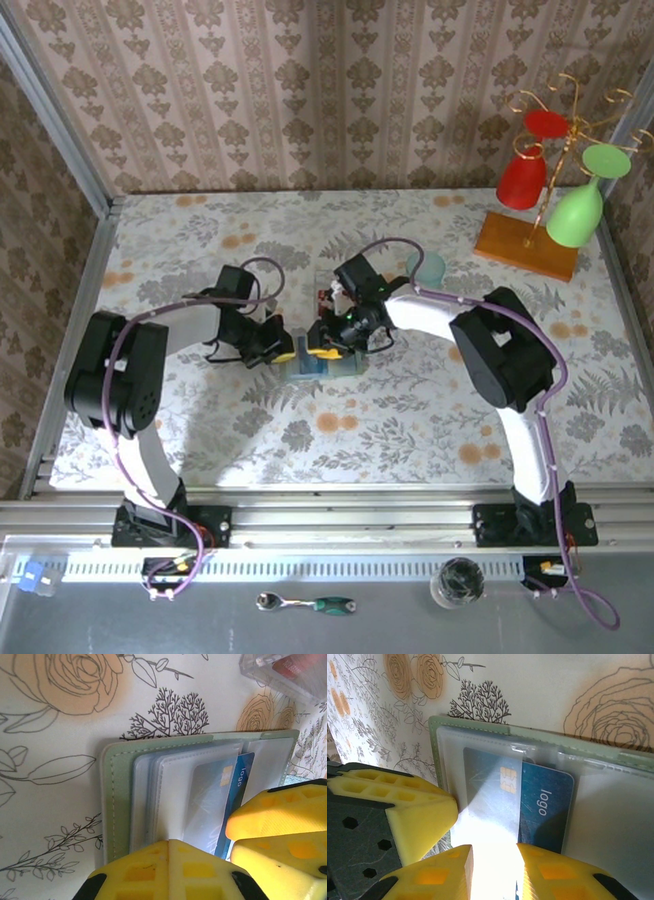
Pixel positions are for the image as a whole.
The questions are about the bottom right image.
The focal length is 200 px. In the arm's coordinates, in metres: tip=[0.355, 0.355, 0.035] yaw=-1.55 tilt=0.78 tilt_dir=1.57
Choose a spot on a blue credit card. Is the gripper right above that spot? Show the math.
Blue credit card: at (547, 802)
Where the gripper would land: (510, 840)
Offset right in the picture: about 0.017 m
Offset up in the picture: about 0.029 m
Picture right, in the arm's axes = (cos(yaw), sin(yaw)) = (cos(-1.55), sin(-1.55)) = (0.021, -1.000)
Picture up, in the arm's axes = (-sin(yaw), cos(yaw)) = (1.000, 0.021)
Move = offset right * picture right + offset up * picture up = 0.017 * (0.021, -1.000) + 0.029 * (1.000, 0.021) = (0.029, -0.016) m
Goal = tip + move = (0.355, 0.355) + (0.029, -0.016) = (0.384, 0.339) m
Distance to move = sqrt(0.029^2 + (-0.016)^2) = 0.033 m
Lined up (within 0.02 m)? 0.033 >= 0.02, so no
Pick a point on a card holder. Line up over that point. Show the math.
Card holder: at (433, 741)
Where the gripper would land: (510, 840)
Offset right in the picture: about -0.068 m
Offset up in the picture: about 0.038 m
Picture right, in the arm's axes = (cos(yaw), sin(yaw)) = (cos(-1.55), sin(-1.55)) = (0.021, -1.000)
Picture up, in the arm's axes = (-sin(yaw), cos(yaw)) = (1.000, 0.021)
Move = offset right * picture right + offset up * picture up = -0.068 * (0.021, -1.000) + 0.038 * (1.000, 0.021) = (0.037, 0.069) m
Goal = tip + move = (0.355, 0.355) + (0.037, 0.069) = (0.392, 0.424) m
Distance to move = sqrt(0.037^2 + 0.069^2) = 0.078 m
Lined up before moving (within 0.02 m)? 0.078 >= 0.02, so no
